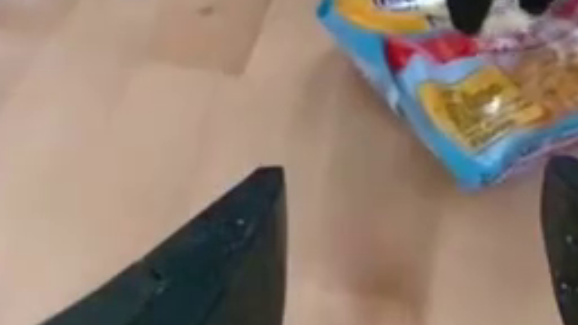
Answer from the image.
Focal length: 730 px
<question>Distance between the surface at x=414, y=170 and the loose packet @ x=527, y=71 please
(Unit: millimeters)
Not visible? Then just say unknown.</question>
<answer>59</answer>
